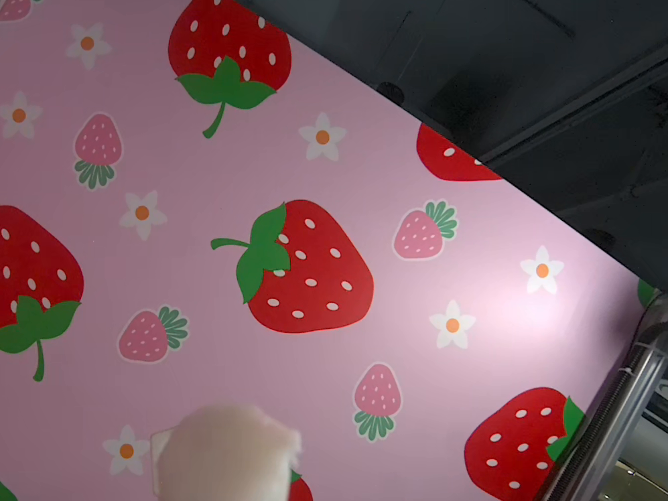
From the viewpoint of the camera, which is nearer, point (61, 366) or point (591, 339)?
point (61, 366)

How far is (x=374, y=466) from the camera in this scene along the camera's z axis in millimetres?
606

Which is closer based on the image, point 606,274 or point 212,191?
point 212,191

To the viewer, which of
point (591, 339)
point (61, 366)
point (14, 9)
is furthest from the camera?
point (591, 339)

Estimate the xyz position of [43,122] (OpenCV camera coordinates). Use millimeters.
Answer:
(-393, -164, 553)

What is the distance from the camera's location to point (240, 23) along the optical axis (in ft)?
2.057

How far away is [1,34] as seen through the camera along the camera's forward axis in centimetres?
55.4

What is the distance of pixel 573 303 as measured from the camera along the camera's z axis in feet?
2.308

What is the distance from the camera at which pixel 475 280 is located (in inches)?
26.30

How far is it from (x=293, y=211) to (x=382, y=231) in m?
0.124

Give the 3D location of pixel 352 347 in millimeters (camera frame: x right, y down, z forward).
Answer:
(19, 125, 616)

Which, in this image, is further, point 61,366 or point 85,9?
point 85,9

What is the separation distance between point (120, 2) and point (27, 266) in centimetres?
36.1

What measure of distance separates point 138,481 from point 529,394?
0.540m

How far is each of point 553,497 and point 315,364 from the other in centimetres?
36.4

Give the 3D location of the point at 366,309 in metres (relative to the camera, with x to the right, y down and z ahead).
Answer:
(0.037, 0.078, 0.626)

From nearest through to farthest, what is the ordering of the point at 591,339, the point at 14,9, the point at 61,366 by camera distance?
the point at 61,366 < the point at 14,9 < the point at 591,339

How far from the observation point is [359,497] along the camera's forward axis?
597mm

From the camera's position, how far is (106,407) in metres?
0.529

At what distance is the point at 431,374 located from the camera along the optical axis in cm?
64.0

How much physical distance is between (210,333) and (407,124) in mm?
378

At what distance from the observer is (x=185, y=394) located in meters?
0.556

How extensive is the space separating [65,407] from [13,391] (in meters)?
0.072
